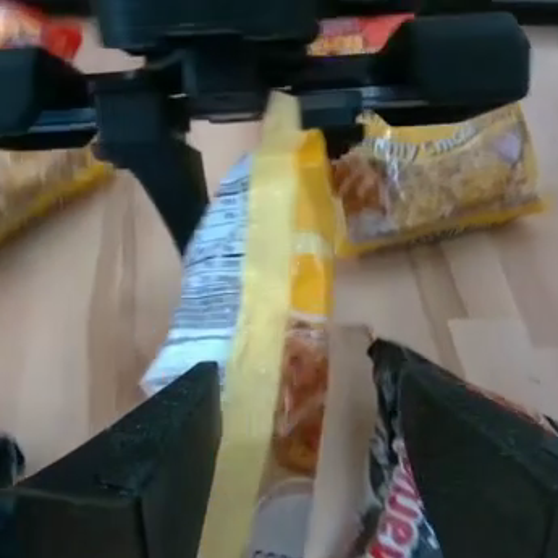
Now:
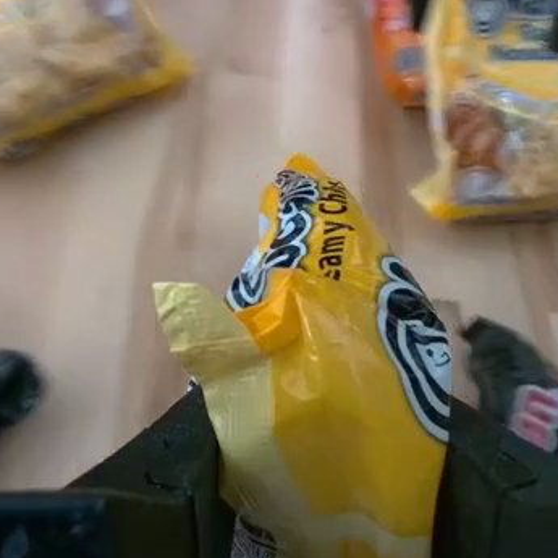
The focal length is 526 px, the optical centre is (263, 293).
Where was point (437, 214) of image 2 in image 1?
[341, 252]
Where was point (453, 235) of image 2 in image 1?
[359, 267]
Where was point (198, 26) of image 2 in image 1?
hidden
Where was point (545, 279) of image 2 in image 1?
[442, 291]
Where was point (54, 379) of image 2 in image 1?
[26, 450]
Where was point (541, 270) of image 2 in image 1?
[437, 285]
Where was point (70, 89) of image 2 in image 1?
[13, 201]
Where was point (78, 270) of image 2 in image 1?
[40, 354]
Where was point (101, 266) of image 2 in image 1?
[59, 346]
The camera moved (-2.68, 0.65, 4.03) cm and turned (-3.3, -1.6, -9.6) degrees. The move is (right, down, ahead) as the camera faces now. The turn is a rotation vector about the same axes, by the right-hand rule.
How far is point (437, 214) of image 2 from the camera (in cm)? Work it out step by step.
Match in image 1: (341, 252)
Lens distortion: small
With the camera's turn undone = (341, 252) rotated by (3.3, 1.6, 9.6) degrees = (365, 236)
Disparity in x = 365 - 437 = -72 px
Pixels from centre = 365 - 263 = 102 px
Depth = (focal length · move right - pixels from centre · move ahead) / disparity = (526 · (-2.68) - 102 · 4.03) / (-72) = (-1409.68 - 411.06) / (-72) = -1820.74 / (-72) = 25.3 cm
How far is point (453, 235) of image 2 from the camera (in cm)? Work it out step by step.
Match in image 1: (359, 267)
Lens distortion: small
With the camera's turn undone = (359, 267) rotated by (3.3, 1.6, 9.6) degrees = (380, 254)
Disparity in x = 380 - 453 = -73 px
Pixels from centre = 380 - 263 = 117 px
Depth = (focal length · move right - pixels from centre · move ahead) / disparity = (526 · (-2.68) - 117 · 4.03) / (-73) = (-1409.68 - 471.51) / (-73) = -1881.19 / (-73) = 25.8 cm
